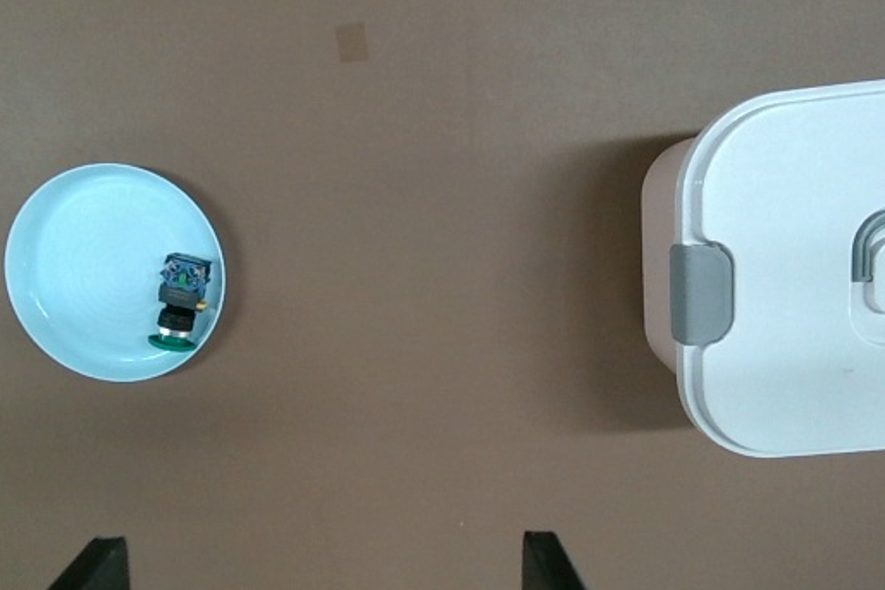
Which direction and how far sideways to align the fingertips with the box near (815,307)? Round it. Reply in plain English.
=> 29 centimetres to the right, more or less.
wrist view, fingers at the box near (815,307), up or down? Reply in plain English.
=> Direction: up.
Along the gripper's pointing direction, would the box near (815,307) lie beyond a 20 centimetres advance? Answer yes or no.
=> yes
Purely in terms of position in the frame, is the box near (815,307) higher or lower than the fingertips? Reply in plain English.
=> The box near (815,307) is higher in the frame.
